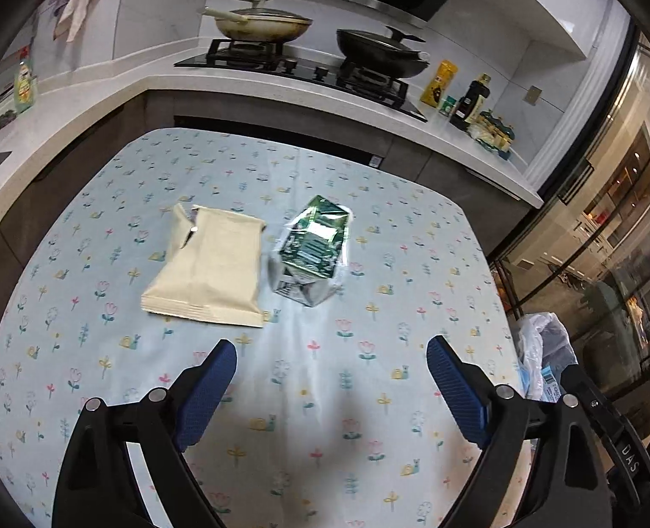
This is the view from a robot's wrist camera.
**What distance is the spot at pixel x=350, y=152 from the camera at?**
64.7 cm or so.

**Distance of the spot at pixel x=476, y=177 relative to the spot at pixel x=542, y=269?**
roughly 222.3 cm

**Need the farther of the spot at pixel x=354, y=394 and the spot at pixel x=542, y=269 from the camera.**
It would be the spot at pixel x=542, y=269.

